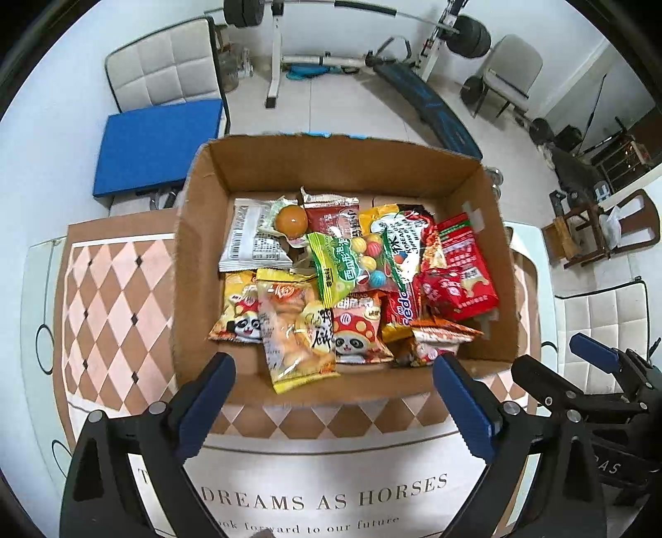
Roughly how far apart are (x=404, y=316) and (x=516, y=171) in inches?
76.06

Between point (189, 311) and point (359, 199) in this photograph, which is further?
point (359, 199)

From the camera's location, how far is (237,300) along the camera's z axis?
0.846 ft

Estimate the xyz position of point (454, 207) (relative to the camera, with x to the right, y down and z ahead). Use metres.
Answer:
(0.176, -0.103, 0.326)

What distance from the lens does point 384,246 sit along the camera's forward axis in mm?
269

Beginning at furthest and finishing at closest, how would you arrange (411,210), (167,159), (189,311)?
(167,159) > (411,210) > (189,311)

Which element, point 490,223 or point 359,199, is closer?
point 490,223

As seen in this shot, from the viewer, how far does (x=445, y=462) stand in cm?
27.7

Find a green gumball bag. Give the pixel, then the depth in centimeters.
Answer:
(352,265), 24.0 centimeters

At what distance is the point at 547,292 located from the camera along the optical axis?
0.362 m

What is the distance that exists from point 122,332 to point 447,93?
2.383 m

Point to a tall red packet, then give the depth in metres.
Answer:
(464, 265), 0.284 metres

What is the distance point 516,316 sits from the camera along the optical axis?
0.219m

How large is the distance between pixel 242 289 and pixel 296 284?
0.228ft

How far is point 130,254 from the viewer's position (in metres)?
0.288

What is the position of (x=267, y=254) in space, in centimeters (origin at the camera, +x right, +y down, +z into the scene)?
(-7.1, -2.8, 27.3)

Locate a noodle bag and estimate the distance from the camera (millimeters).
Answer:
[396,240], 292 millimeters

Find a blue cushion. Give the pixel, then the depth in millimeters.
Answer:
(157, 145), 540 millimeters

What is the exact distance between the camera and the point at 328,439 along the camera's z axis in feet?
0.893

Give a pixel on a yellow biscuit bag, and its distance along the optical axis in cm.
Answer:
[293, 327], 23.9 cm

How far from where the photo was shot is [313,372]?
23.6 cm

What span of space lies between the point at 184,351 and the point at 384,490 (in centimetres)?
31.4

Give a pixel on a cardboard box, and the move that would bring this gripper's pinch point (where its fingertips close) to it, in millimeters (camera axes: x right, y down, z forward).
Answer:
(331,166), offset (-1, -168, 148)
